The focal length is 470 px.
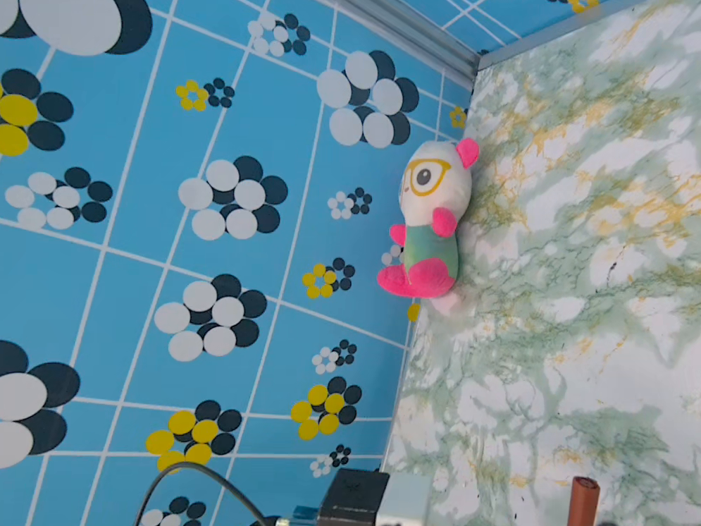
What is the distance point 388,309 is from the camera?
0.741m

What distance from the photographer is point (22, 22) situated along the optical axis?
0.585 m

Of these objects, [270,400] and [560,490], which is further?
[270,400]

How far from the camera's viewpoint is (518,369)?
456mm

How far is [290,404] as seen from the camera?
2.314 ft

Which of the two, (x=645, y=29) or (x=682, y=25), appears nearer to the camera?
(x=682, y=25)

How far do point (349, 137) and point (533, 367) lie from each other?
414 mm

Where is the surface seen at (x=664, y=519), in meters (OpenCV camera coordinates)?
(0.219, 0.173, 0.282)

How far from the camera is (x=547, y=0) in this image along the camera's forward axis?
21.06 inches

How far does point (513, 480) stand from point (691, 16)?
0.433 meters

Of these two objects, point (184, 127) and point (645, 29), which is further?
point (184, 127)

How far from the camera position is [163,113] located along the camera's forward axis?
63.0cm

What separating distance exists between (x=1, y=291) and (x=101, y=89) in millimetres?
217

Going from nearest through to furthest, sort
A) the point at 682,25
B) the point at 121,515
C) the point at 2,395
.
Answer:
the point at 682,25 → the point at 2,395 → the point at 121,515

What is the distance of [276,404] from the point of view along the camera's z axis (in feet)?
2.294

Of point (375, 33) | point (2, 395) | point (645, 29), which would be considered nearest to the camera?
point (645, 29)

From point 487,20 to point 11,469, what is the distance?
73.5 centimetres

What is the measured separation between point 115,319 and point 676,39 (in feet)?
2.128

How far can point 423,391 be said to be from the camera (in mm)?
612

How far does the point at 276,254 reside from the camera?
2.241ft

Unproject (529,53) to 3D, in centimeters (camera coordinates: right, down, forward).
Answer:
(22.6, -24.9, 56.5)

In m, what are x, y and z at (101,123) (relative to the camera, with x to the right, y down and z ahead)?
(-0.250, -0.139, 0.612)

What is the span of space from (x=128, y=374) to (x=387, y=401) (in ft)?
1.098
